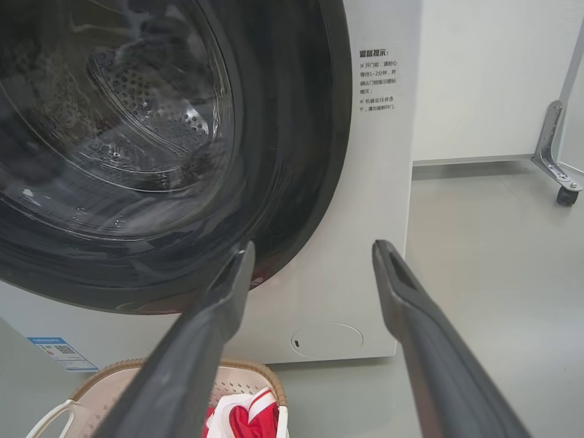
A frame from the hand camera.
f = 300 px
> Not the pixel distance, the real one: how far is point 87,98 from point 500,315?
Roughly 715 millimetres.
> How far is it from point 76,137 over to point 330,263?
Straight line: 310 millimetres.
> Which object has the greater depth, point 539,188 or point 87,98?
Point 539,188 lies farther out.
> Relative to point 336,191, how far back does point 330,263 sit?
It's 54 millimetres farther away.
